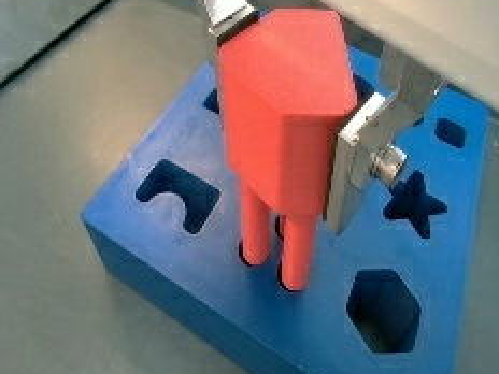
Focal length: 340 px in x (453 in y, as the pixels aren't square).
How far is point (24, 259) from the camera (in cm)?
25.3
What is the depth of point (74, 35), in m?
0.385
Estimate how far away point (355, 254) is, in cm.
21.0
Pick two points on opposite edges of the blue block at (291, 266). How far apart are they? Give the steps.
True size: about 23.6 cm
Opposite edges: (94, 240), (463, 289)
Apparent size = sqrt((463 - 94)^2 + (289 - 240)^2) = 372 px
